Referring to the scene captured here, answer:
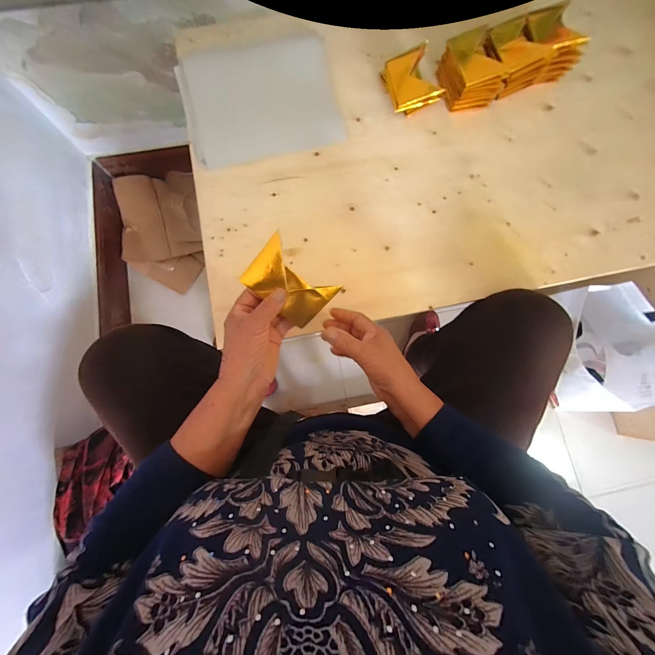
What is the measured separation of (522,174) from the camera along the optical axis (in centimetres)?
50.8

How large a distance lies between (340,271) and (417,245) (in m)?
0.14

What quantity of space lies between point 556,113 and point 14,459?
3.884ft

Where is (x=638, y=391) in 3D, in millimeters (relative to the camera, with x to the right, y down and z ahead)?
(814, 169, 741)

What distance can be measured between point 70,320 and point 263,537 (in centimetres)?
74.1

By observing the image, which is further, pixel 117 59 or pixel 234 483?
pixel 117 59

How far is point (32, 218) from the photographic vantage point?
0.62 metres

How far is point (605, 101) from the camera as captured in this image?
55.3 centimetres

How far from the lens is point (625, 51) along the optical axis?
570 mm

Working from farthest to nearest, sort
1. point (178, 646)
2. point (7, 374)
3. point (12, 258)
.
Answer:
1. point (12, 258)
2. point (7, 374)
3. point (178, 646)

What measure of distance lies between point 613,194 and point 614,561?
600mm

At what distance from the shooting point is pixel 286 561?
177 mm

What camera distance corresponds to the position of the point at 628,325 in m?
0.74

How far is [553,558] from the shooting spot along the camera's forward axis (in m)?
0.22

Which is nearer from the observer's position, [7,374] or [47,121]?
[7,374]

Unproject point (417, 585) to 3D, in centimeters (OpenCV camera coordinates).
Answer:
(5.2, 15.0, 16.4)

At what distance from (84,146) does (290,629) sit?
1.13 m

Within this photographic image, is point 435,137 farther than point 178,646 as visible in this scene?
Yes

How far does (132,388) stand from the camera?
1.353 ft

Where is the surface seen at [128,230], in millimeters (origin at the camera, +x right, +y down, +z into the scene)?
(-615, -299, 875)

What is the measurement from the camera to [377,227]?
0.48m

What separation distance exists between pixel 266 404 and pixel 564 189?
2.621 feet

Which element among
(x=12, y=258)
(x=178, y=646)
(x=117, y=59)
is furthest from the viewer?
(x=117, y=59)
